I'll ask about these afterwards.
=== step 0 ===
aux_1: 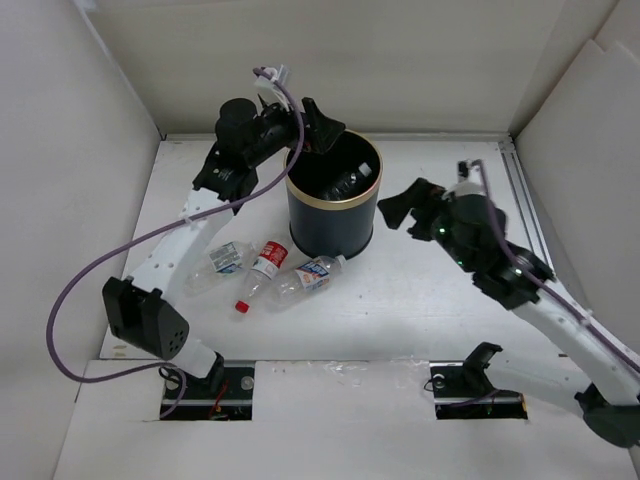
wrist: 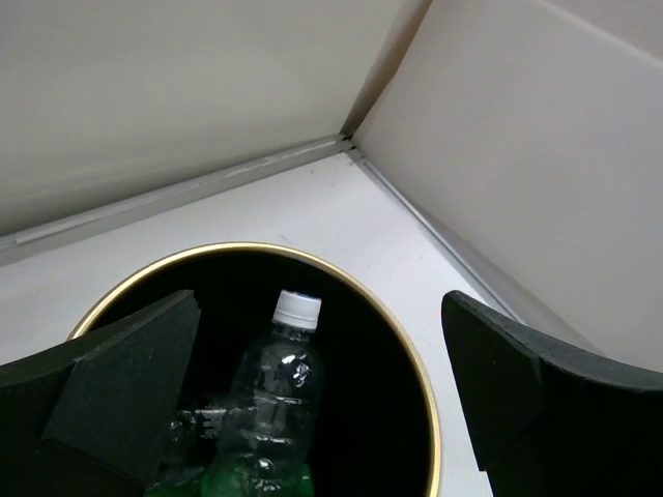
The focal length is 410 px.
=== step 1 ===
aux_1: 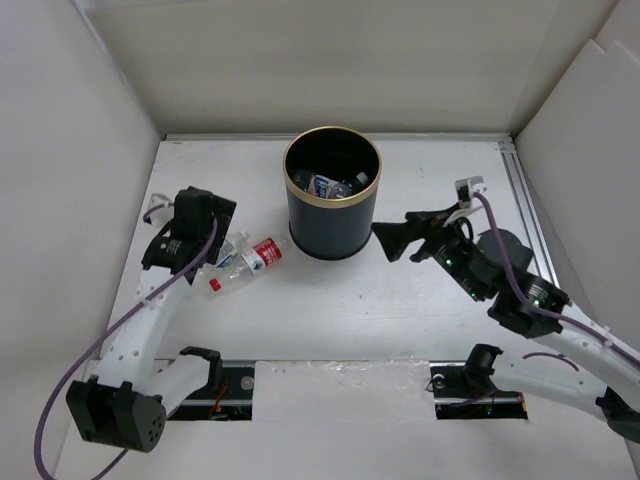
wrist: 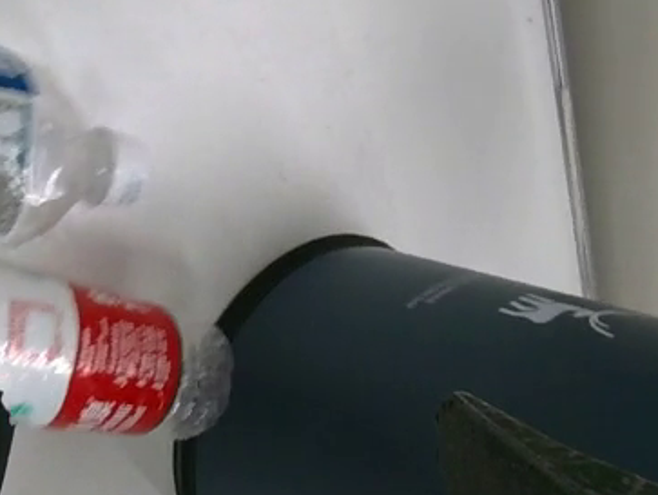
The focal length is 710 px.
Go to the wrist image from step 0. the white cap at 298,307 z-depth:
29.1 centimeters
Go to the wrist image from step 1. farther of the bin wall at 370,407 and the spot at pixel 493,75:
the spot at pixel 493,75
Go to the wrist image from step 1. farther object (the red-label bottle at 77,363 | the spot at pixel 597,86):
the spot at pixel 597,86
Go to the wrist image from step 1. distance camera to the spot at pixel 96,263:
32.9 centimeters
